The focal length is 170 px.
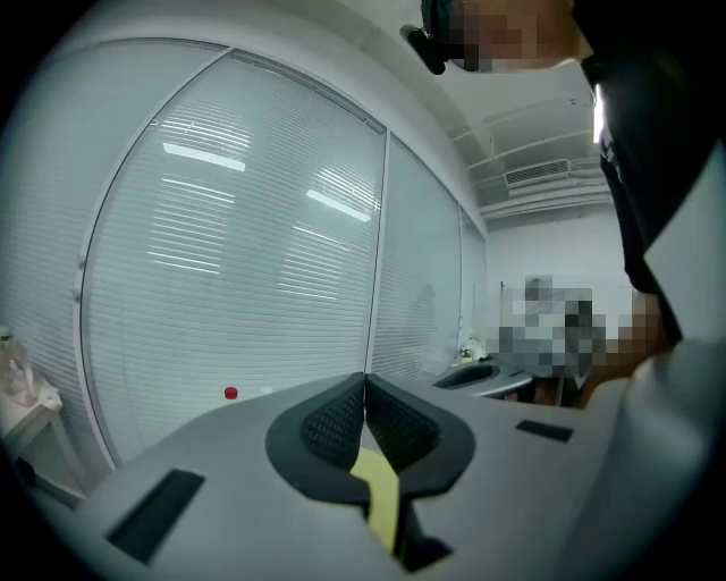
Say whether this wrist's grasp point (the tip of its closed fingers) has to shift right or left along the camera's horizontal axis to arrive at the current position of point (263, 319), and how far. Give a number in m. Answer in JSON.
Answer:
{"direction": "left", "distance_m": 0.340}

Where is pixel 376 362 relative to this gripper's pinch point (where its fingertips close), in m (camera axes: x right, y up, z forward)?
(0.052, -0.300, 0.680)

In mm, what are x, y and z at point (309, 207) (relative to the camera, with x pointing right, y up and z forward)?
(-214, 326, 619)

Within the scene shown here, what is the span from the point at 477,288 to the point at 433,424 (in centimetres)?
222.2

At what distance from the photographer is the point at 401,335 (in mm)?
915

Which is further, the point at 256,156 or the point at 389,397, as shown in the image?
the point at 256,156

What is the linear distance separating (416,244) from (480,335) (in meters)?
1.223

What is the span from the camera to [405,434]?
64 mm

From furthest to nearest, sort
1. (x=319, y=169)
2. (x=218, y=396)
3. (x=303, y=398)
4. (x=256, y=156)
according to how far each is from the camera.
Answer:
(x=319, y=169)
(x=256, y=156)
(x=218, y=396)
(x=303, y=398)

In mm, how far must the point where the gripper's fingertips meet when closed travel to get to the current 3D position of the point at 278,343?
546

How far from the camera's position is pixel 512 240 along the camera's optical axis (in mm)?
2080

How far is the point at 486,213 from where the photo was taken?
2244 millimetres

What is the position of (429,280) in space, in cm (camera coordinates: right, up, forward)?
(44.8, 6.1, 111.9)

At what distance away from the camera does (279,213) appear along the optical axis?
550mm

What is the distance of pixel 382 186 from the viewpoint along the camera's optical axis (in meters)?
0.872

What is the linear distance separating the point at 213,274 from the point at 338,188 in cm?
60.2

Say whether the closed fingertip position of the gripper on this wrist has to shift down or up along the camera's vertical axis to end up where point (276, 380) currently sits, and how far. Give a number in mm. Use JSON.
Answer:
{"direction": "down", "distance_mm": 275}

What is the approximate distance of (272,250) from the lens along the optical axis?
53.8 centimetres

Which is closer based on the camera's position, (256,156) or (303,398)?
(303,398)

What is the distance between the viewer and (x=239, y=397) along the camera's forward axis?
44.8 cm

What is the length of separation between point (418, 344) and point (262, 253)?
0.959 metres

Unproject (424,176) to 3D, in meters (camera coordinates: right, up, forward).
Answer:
(0.505, 0.938, 1.218)

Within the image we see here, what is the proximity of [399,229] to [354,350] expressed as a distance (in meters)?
0.700

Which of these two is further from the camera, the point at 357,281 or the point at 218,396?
the point at 357,281

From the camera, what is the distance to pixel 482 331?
152.9cm

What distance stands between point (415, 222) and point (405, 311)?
0.588 meters

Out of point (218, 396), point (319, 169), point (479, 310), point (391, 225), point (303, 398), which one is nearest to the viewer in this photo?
point (303, 398)
